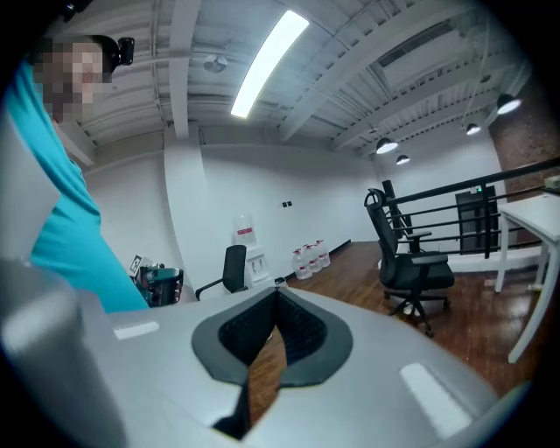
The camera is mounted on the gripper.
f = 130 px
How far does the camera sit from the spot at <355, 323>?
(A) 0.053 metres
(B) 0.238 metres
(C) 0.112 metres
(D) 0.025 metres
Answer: A
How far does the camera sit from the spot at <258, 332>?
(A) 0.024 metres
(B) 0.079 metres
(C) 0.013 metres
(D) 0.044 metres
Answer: B
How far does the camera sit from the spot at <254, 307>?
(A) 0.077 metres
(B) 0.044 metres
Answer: A
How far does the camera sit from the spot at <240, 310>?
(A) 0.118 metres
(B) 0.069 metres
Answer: B
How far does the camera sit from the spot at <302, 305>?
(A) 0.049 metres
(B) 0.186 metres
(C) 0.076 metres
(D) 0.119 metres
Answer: C
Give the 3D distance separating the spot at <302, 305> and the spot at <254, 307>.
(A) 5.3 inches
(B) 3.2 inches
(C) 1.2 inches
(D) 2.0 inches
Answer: C
